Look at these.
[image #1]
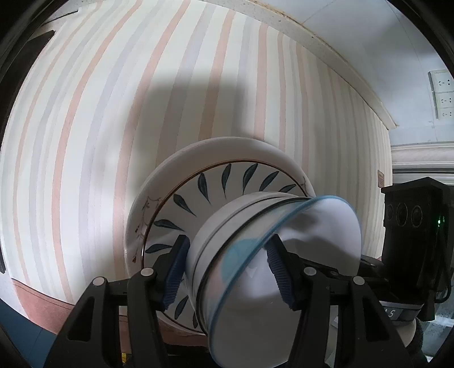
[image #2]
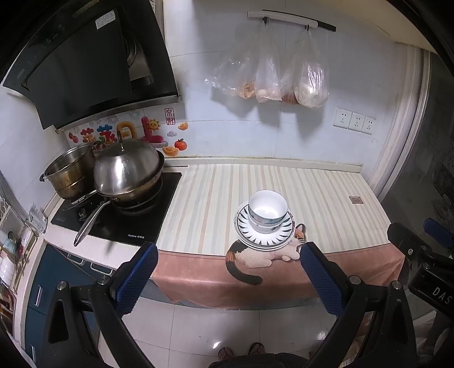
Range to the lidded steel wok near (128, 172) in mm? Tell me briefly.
Approximately 477mm.
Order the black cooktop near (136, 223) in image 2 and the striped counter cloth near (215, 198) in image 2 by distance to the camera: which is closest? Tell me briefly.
It's the black cooktop.
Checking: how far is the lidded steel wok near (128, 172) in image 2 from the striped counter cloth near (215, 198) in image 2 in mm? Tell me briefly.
Close to 336mm.
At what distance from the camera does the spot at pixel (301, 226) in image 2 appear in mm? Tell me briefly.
About 554mm.
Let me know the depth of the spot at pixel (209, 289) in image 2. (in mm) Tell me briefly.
That's 429mm.
